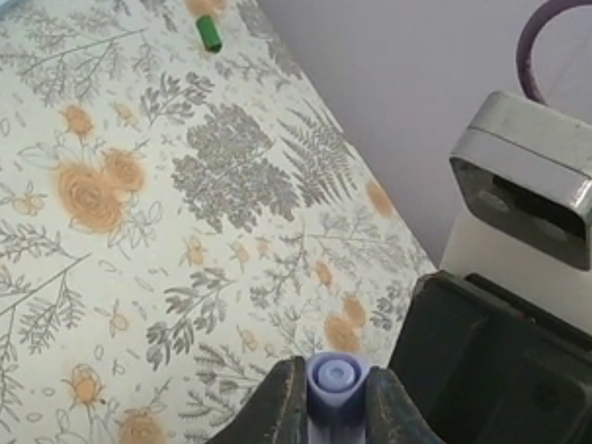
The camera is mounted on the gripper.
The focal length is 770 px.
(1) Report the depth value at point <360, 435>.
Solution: 13.6 cm
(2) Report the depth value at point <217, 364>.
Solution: 44.8 cm
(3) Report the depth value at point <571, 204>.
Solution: 18.5 cm
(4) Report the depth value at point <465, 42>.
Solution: 74.4 cm
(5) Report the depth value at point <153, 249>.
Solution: 46.0 cm
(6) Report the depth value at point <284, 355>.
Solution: 50.3 cm
